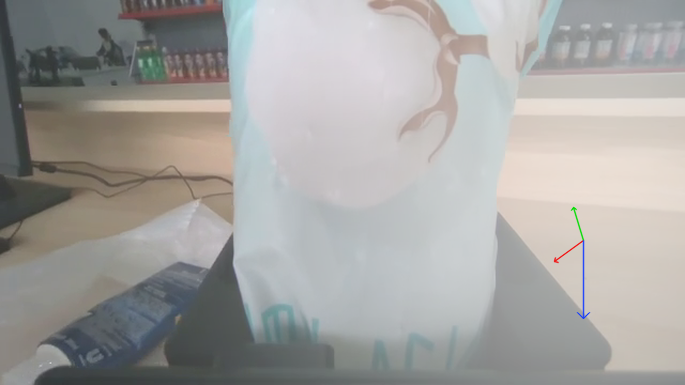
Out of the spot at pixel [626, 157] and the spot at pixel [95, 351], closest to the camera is the spot at pixel [95, 351].
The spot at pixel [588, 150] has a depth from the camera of 45.4cm.
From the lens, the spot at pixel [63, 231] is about 55.3cm away.
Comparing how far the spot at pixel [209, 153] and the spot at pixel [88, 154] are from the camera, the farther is the spot at pixel [88, 154].
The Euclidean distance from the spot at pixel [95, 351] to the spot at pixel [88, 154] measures 65.2cm.
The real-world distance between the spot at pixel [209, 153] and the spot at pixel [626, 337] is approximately 65.0cm.
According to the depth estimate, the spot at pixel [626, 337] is 29.9cm from the camera.
